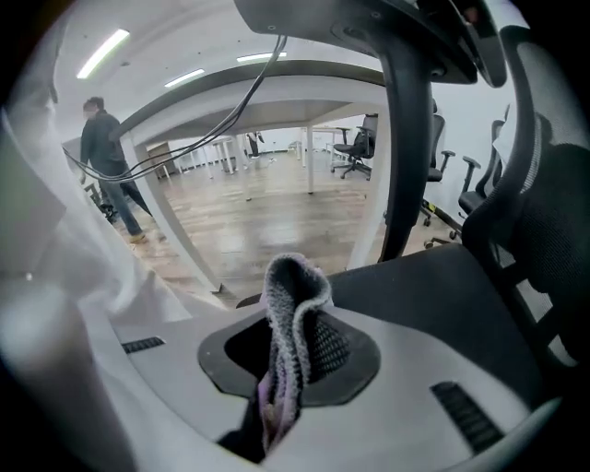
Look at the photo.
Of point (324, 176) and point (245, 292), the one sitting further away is point (324, 176).
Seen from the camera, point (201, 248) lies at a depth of 2.9 feet.
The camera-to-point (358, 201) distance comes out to 4.2 feet.
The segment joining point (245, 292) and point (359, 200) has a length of 4.2 feet.
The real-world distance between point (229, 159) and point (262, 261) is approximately 8.7 feet.
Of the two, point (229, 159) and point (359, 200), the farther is point (229, 159).
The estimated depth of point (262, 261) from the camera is 2.6 feet.
